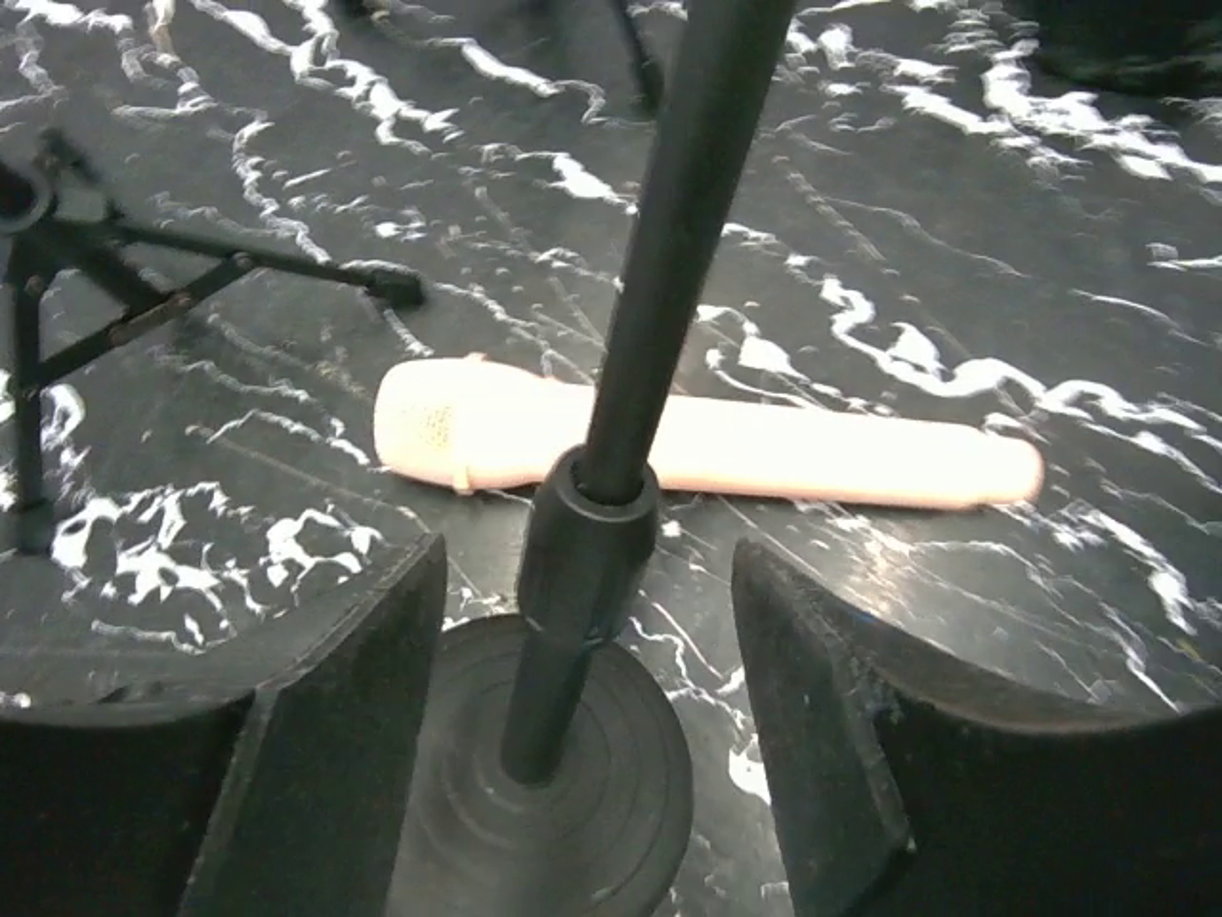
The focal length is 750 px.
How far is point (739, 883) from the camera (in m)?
0.256
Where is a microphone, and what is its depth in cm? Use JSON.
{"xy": [468, 425], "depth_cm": 25.3}
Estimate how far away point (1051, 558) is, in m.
0.282
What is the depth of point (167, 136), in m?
0.329
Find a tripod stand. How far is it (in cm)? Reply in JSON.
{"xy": [62, 224], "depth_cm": 22.6}
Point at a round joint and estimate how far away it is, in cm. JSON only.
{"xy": [587, 549], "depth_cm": 12.5}
